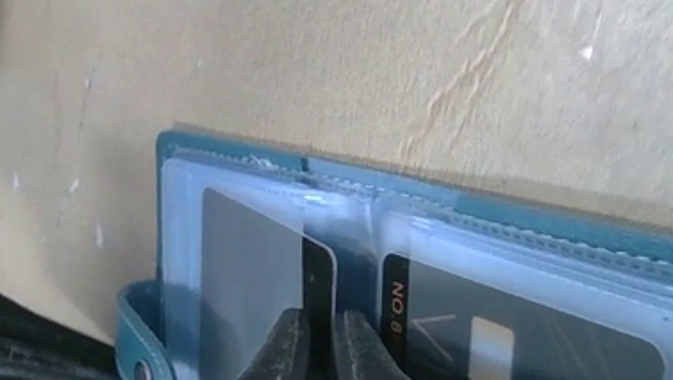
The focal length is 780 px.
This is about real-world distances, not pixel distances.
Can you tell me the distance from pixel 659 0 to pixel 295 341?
0.240ft

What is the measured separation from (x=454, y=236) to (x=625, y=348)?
33 mm

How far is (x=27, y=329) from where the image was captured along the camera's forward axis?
196 millimetres

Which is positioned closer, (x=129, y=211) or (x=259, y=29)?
(x=259, y=29)

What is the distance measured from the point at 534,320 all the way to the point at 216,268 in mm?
84

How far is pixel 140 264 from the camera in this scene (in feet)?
0.74

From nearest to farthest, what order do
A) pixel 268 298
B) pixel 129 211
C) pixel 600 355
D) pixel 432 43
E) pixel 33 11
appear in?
pixel 600 355, pixel 432 43, pixel 268 298, pixel 129 211, pixel 33 11

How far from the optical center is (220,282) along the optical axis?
0.18 metres

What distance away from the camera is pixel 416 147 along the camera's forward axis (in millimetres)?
140

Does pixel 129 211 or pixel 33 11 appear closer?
pixel 129 211

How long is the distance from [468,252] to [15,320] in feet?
0.42

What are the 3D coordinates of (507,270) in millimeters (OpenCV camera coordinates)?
(26, 12, 118)

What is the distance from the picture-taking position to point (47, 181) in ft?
0.88

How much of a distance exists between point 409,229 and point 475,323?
2.0 cm

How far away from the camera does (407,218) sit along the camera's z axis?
0.13m

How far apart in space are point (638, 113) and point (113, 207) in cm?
16.8

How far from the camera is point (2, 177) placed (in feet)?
1.00

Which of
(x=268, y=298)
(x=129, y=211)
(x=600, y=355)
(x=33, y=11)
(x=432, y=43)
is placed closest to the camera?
(x=600, y=355)

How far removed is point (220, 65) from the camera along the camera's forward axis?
182 millimetres

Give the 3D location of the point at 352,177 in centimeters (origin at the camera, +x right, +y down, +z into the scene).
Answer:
(0.3, -0.2, 15.0)

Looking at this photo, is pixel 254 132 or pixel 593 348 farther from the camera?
pixel 254 132

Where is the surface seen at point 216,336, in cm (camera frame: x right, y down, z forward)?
(-2.8, 3.4, 17.8)

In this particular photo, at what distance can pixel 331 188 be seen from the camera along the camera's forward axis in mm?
150
